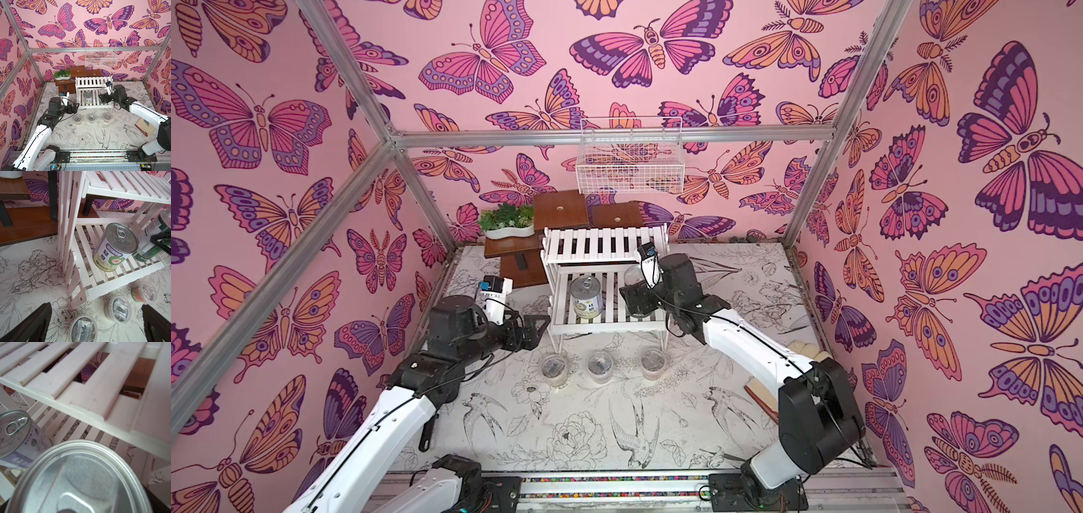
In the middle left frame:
To line the gripper up with the tall green watermelon-printed metal can at (161, 228), it needs to move 14.4 centimetres to the right.
According to the wrist camera, the tall green watermelon-printed metal can at (161, 228) sits relative to the claw's center line at 4.0 centimetres up.
The gripper's remaining advance to be level with the tall green watermelon-printed metal can at (161, 228) is 15.3 centimetres.
